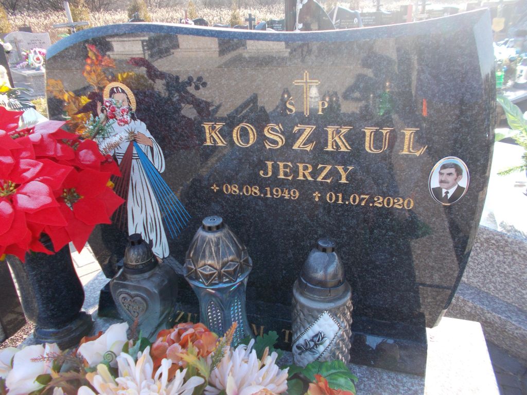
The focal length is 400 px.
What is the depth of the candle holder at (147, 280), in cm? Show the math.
Endpoints: (139, 234), (139, 335)
Real size: about 20.8 cm
Size in pixels = 335 - 234 = 101 px
Distance from the camera = focal length * real size / size in pixels = 400 * 20.8 / 101 = 82.4 cm
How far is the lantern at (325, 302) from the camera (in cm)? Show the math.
Endpoints: (321, 238), (321, 360)
Real size: about 21.7 cm
Size in pixels = 360 - 238 = 122 px
Distance from the camera = focal length * real size / size in pixels = 400 * 21.7 / 122 = 71.1 cm
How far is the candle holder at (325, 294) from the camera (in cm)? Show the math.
Endpoints: (321, 238), (321, 360)
Real size: about 21.7 cm
Size in pixels = 360 - 238 = 122 px
Distance from the camera = focal length * real size / size in pixels = 400 * 21.7 / 122 = 71.1 cm
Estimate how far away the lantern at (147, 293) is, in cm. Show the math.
Endpoints: (139, 234), (139, 335)
Real size: about 20.9 cm
Size in pixels = 335 - 234 = 101 px
Distance from the camera = focal length * real size / size in pixels = 400 * 20.9 / 101 = 82.8 cm
